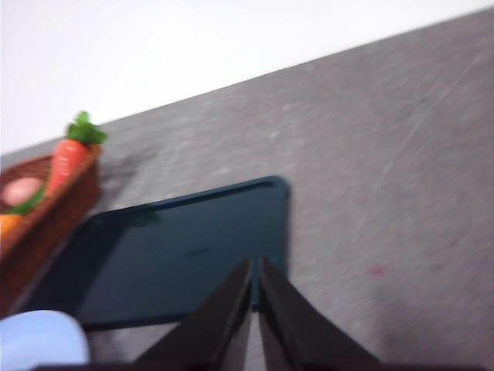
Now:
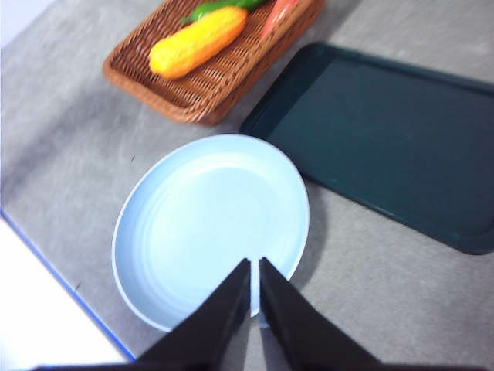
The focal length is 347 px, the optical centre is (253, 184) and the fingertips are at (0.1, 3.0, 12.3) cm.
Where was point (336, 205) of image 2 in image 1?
[130, 337]
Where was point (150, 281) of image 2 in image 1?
out of view
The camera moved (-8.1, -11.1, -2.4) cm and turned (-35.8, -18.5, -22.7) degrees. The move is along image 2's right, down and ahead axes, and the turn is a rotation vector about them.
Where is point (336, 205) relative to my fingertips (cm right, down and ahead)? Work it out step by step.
In image 1: (130, 337)
Lens distortion: small
Corrected for the turn = (130, 337) rotated by (35.8, 18.5, 22.7) degrees = (247, 79)
Disparity in y = 79 - 205 = -126 px
Pixels from centre = 79 - 184 = -105 px
Depth = (focal length * move down - pixels from centre * move ahead) / disparity = (347 * (-11.1) - (-105) * (-2.4)) / (-126) = (-3851.7 - 252) / (-126) = -4103.7 / (-126) = 32.6 cm
Right of the camera = (x - centre x) * depth / focal length = (336 - 253) * 32.6 / 347 = 7.8 cm
Down from the camera = (y - centre y) * depth / focal length = (205 - 184) * 32.6 / 347 = 2.0 cm
Offset = (right, down, depth) - fingertips = (7.8, 2.0, 32.6) - (0.1, 3.0, 12.3) = (7.7, -1.0, 20.3) cm
If I closed now, would that point be between the fingertips? no
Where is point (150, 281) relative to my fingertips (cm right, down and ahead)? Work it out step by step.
In image 1: out of view, so can't triangulate
Depth by eye: about 34.3 cm
Right of the camera = (x - centre x) * depth / focal length = (150 - 253) * 34.3 / 347 = -10.2 cm
Down from the camera = (y - centre y) * depth / focal length = (281 - 184) * 34.3 / 347 = 9.6 cm
Offset = (right, down, depth) - fingertips = (-10.2, 9.6, 34.3) - (0.1, 3.0, 12.3) = (-10.3, 6.6, 22.0) cm
If I closed now, would that point be between the fingertips? no
